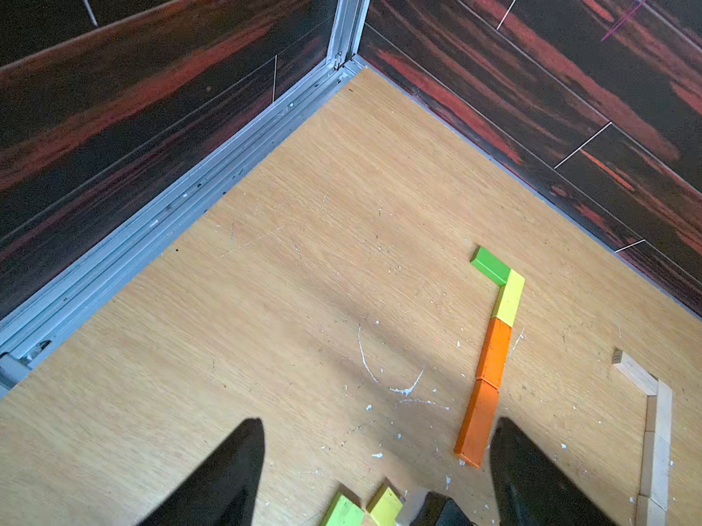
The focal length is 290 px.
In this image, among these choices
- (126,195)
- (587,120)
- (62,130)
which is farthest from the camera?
(587,120)

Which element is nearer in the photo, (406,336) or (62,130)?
(62,130)

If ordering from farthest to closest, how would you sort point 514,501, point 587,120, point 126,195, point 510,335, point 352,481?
point 587,120 → point 510,335 → point 126,195 → point 352,481 → point 514,501

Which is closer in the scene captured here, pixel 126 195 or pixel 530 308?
pixel 126 195

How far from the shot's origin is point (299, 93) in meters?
0.510

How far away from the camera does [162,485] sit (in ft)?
0.882

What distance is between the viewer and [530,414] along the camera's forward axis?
383 millimetres

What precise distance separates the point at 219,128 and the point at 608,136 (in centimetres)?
59.5

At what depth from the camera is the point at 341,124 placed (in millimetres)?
493

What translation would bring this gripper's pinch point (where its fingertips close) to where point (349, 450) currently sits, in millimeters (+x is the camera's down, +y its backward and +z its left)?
(136, -219, 8)

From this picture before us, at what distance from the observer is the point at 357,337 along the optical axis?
36.2cm

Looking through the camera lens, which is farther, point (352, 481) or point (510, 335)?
point (510, 335)

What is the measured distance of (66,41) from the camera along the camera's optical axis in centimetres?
22.8

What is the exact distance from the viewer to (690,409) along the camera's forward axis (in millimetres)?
464

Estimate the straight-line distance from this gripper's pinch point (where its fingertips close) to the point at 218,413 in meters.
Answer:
0.260

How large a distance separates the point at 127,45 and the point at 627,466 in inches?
29.29

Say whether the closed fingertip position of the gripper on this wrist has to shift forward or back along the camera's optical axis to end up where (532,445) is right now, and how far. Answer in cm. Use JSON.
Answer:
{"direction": "back", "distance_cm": 1.8}

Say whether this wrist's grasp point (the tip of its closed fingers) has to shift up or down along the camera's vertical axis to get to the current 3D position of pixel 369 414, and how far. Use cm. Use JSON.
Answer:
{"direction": "down", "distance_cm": 10.9}

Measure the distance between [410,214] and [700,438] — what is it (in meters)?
0.597

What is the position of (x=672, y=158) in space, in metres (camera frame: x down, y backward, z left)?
(-0.152, -0.420, -0.495)

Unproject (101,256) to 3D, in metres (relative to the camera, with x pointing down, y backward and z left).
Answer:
(-0.007, -0.348, 0.275)

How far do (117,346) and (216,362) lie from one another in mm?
89

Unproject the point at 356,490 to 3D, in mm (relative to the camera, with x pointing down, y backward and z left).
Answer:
(220, -302, -7)

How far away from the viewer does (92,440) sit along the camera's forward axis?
10.61 inches

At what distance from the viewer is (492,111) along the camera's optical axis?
0.510 metres

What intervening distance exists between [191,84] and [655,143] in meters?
0.647

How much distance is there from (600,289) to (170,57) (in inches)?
28.05
